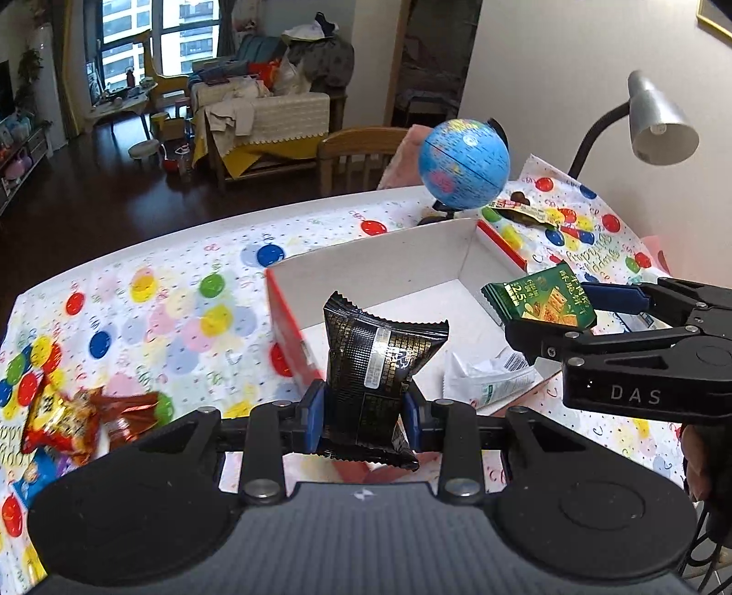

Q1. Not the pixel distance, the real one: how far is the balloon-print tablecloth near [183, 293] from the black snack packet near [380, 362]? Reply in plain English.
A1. The straight-line distance between the balloon-print tablecloth near [183, 293] and the black snack packet near [380, 362] is 37.8 centimeters.

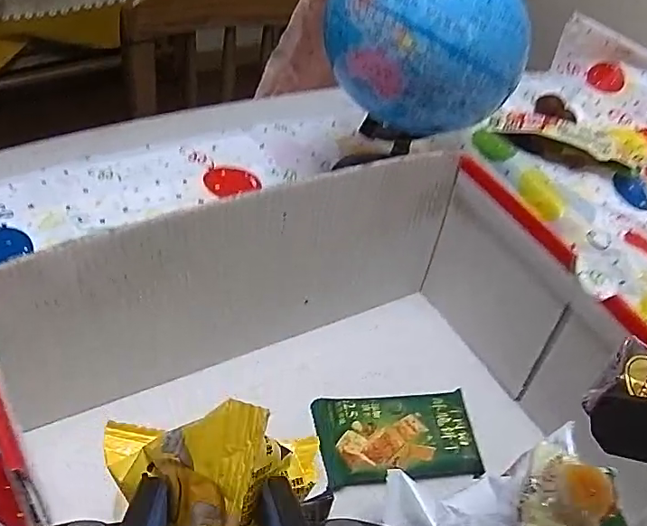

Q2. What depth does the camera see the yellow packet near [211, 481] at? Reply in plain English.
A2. The distance between the camera and the yellow packet near [211, 481] comes out to 13.5 centimeters.

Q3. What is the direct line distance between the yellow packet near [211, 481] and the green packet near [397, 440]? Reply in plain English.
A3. distance from the yellow packet near [211, 481] to the green packet near [397, 440] is roughly 21.6 centimeters

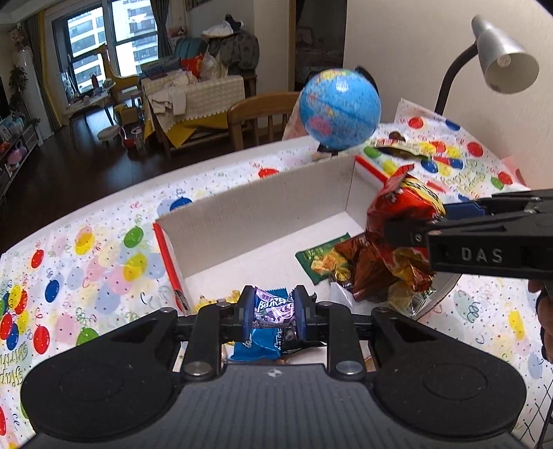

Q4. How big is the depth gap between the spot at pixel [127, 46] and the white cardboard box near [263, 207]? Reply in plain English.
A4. Measured from the camera, the spot at pixel [127, 46] sits behind the white cardboard box near [263, 207] by 270.0 centimeters.

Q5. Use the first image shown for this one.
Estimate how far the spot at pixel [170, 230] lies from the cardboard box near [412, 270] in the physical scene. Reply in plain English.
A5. From the cardboard box near [412, 270] to the spot at pixel [170, 230] it is 170.8 centimeters.

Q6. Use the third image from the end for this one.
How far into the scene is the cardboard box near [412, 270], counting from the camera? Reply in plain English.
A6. The estimated depth of the cardboard box near [412, 270] from the camera is 42.8 centimeters.

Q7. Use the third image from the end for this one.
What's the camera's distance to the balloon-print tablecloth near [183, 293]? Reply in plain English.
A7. Relative to the camera, the balloon-print tablecloth near [183, 293] sits at a depth of 41.7 centimeters.

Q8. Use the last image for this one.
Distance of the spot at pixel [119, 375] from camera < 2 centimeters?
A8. No.

